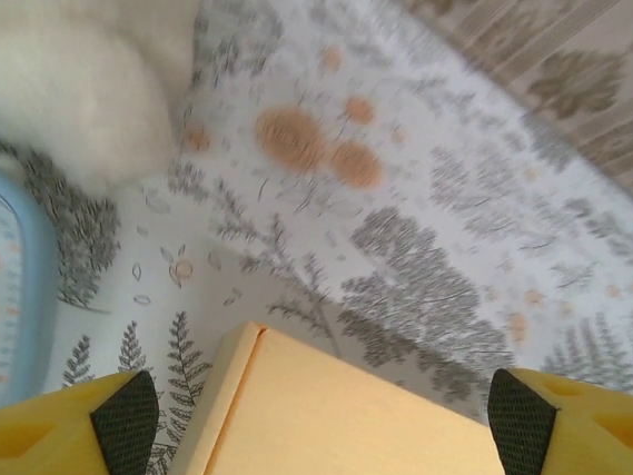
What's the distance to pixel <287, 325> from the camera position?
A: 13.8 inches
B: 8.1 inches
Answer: B
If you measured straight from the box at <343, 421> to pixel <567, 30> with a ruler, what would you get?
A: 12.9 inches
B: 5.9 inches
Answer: A
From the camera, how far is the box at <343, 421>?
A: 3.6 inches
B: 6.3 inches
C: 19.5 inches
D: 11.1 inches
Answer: B
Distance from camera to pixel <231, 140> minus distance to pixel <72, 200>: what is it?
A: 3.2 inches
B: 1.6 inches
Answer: B
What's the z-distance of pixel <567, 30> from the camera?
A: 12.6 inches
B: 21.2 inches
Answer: A
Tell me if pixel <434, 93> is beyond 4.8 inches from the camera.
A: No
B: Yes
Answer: B
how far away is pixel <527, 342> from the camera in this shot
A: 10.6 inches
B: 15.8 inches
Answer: A
